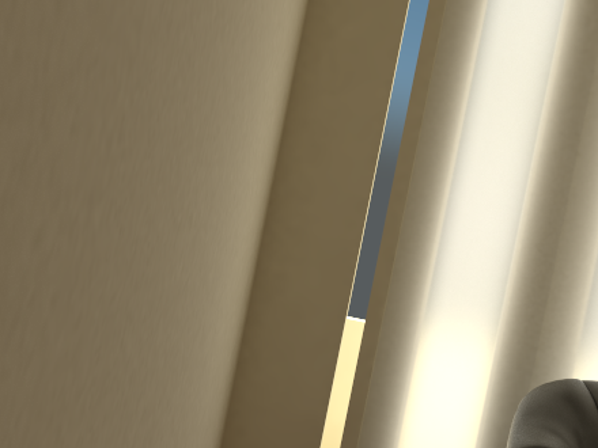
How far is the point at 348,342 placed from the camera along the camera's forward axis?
583 centimetres

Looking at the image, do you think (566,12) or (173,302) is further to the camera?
(566,12)

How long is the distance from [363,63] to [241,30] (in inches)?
58.1

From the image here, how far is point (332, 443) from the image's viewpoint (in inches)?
230

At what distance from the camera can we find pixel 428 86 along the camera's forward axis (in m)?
4.26

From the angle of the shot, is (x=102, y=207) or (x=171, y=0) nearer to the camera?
(x=102, y=207)

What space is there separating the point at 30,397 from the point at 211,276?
5.13 feet

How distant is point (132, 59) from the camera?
183 centimetres

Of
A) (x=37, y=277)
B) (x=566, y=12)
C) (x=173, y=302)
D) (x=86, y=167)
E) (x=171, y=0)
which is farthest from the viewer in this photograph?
(x=566, y=12)

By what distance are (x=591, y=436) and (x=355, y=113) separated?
1.36 m

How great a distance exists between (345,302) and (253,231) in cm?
52

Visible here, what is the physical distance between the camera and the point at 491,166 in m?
4.23

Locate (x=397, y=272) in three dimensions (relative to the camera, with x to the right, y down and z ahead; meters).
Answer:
(0.35, 0.17, 4.28)

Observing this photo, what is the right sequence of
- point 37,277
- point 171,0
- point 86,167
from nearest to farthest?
1. point 37,277
2. point 86,167
3. point 171,0

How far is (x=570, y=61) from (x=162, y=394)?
2133mm

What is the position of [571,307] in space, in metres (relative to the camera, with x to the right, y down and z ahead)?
(0.95, 0.29, 4.23)

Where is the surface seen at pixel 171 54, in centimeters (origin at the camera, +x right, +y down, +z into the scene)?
(-22, -30, 211)

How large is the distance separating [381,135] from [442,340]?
76cm

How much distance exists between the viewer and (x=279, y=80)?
152 inches

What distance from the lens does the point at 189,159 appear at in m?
2.50

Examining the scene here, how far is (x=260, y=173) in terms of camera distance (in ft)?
12.6

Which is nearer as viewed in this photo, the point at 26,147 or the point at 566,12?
the point at 26,147

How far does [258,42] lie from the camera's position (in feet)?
10.5
